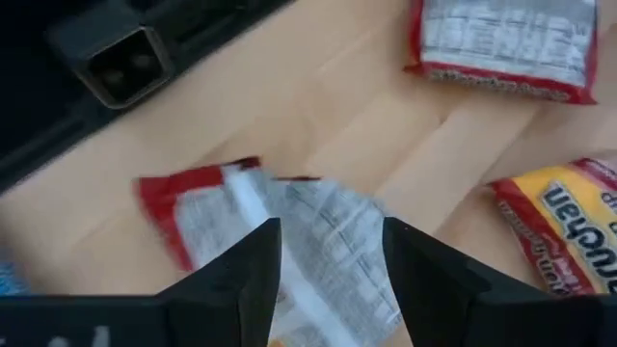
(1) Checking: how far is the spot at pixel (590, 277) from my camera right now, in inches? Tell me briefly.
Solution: Roughly 6.8 in from the viewpoint.
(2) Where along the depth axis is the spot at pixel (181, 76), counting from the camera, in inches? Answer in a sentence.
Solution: That's 8.4 in.
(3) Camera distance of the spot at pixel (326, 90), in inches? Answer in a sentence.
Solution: That's 8.8 in.
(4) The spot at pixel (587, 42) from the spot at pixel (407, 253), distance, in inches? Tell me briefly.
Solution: 9.4 in
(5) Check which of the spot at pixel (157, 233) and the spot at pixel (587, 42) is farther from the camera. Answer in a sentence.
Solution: The more distant is the spot at pixel (587, 42).
